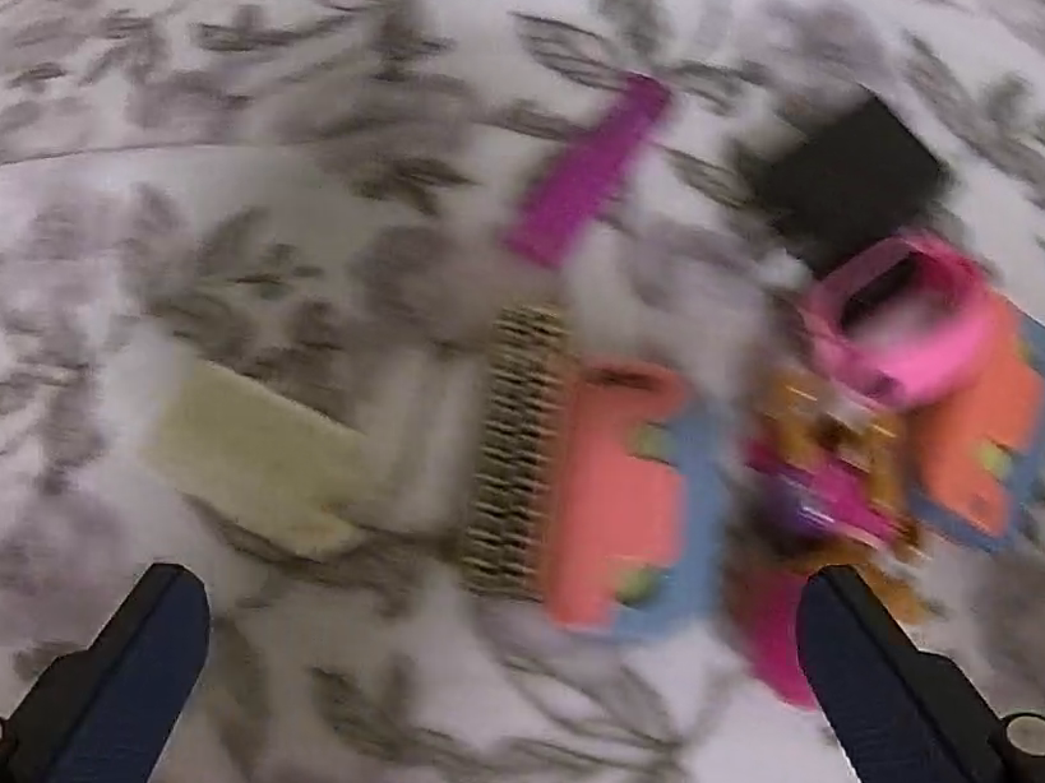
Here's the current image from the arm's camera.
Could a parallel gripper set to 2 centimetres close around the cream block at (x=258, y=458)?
no
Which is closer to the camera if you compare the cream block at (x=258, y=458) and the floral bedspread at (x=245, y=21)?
the cream block
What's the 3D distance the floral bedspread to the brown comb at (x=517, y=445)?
22.6 centimetres
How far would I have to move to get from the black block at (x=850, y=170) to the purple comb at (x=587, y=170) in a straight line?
8.3 centimetres
